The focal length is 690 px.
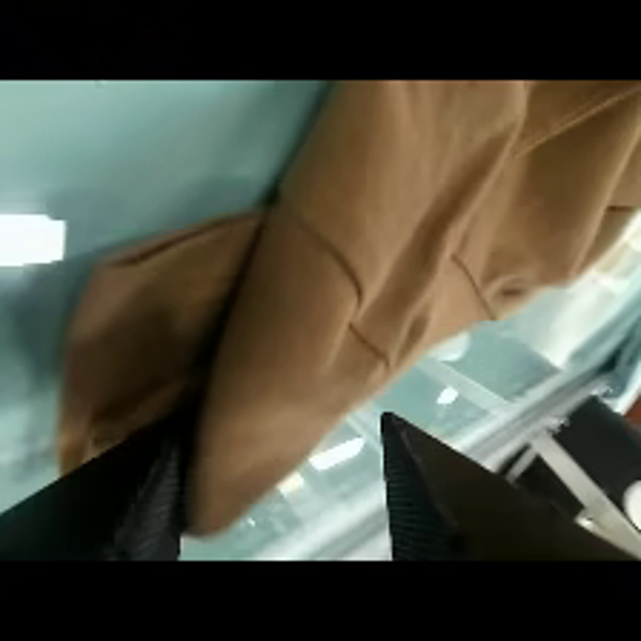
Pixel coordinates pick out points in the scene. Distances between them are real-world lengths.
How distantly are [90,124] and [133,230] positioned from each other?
2.6 cm

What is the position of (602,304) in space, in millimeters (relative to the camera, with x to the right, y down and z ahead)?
(209, -19, 472)

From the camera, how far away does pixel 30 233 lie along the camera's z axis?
0.409 feet

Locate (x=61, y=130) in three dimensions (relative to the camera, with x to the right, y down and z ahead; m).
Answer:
(-0.040, -0.034, 0.116)

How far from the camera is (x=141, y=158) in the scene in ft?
0.43

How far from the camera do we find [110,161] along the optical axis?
12.7 cm

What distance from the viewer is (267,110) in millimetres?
145

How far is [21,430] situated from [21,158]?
6.8 centimetres

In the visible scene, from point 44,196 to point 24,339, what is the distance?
0.03 metres

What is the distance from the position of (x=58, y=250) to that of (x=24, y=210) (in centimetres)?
1.2

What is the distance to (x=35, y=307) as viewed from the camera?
13.6 cm

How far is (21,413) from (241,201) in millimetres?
68

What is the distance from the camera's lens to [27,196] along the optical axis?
0.12 m

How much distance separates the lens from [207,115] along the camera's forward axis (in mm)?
135

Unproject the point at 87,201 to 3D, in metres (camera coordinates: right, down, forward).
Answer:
(-0.040, -0.024, 0.129)

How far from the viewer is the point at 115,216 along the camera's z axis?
135 millimetres

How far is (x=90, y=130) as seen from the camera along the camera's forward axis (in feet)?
0.39

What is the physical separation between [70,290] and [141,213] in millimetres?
21
